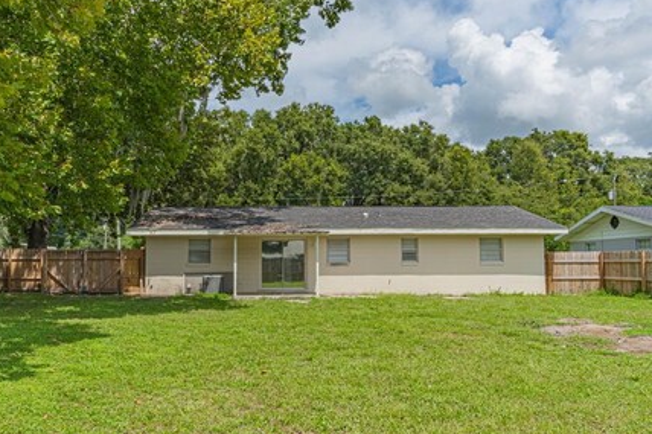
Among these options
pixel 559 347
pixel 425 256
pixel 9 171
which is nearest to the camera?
pixel 559 347

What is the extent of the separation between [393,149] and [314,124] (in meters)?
5.97

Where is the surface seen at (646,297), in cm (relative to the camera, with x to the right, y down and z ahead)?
(931, 235, 1590)

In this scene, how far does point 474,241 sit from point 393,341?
10817 millimetres

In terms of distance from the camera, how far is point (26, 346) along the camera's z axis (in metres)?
7.51

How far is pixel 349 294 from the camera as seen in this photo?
690 inches

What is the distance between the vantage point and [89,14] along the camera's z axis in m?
8.89

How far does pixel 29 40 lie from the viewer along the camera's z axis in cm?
1090

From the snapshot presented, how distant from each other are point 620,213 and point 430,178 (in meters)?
16.9

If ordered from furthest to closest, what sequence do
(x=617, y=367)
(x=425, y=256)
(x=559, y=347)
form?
(x=425, y=256)
(x=559, y=347)
(x=617, y=367)

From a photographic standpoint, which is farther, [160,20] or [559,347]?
[160,20]

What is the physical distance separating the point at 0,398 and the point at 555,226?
16.8 meters

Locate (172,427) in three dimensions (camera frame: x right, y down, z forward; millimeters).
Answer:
(-1223, 1676, 4244)

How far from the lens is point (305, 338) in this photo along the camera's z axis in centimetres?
847

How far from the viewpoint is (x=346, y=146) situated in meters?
38.1

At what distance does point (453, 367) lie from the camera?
637 centimetres

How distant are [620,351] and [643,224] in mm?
14618

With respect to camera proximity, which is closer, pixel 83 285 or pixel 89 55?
pixel 89 55

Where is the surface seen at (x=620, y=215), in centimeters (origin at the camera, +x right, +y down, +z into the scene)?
(1145, -6, 2125)

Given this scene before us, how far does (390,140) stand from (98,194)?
90.8 feet

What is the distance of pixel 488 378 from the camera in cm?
587

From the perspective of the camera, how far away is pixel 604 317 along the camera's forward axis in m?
11.3

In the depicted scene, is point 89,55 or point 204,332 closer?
point 204,332
